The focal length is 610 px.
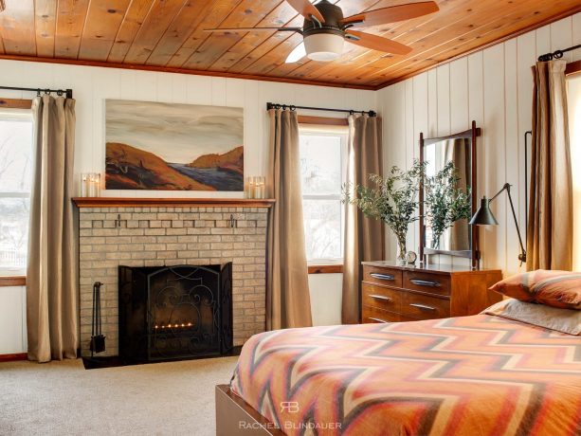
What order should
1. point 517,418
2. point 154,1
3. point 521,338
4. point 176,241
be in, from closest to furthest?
point 517,418
point 521,338
point 154,1
point 176,241

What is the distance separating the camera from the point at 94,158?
17.4 ft

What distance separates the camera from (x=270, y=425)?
99.3 inches

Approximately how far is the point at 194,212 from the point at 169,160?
0.52 meters

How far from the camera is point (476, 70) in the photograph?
493 cm

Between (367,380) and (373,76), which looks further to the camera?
(373,76)

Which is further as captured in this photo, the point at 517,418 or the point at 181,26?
the point at 181,26

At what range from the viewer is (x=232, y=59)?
5270 mm

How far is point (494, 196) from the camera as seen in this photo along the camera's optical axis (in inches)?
181

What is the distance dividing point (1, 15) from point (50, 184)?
4.72 ft

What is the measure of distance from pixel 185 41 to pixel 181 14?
2.07ft

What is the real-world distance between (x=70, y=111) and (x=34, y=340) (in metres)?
1.91

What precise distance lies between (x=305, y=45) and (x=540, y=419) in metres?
2.08

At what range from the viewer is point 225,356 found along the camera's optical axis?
523 cm

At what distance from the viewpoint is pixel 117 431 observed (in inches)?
134

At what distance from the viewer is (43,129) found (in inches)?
198

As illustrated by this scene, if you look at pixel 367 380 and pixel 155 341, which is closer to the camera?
pixel 367 380

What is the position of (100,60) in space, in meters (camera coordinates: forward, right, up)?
(5.25, -1.62, 1.35)

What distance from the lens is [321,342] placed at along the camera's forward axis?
2.77 metres

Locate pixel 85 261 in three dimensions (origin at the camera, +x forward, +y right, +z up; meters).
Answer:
(5.15, -1.72, -0.36)

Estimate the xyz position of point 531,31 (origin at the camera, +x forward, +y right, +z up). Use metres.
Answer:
(4.37, 1.71, 1.33)

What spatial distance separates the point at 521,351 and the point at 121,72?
13.7 feet

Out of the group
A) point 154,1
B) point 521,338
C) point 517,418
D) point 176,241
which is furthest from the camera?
point 176,241
